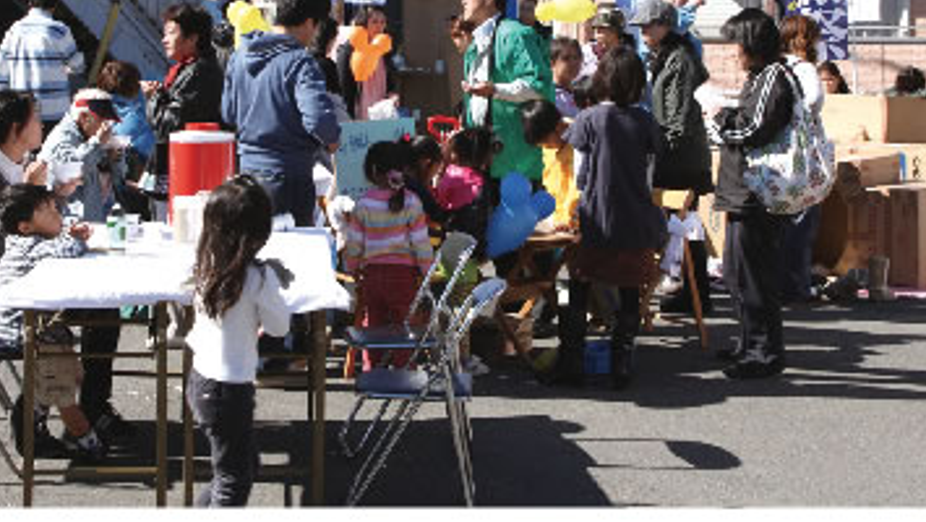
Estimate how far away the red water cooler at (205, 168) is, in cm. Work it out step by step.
Opposite edges: (196, 123), (196, 195)
Real size: about 29.1 cm
Size in the image = 195 - 123 = 72 px
Focal length: about 1430 px
Distance from the camera = focal length * real size / size in the image = 1430 * 29.1 / 72 = 578.0 cm
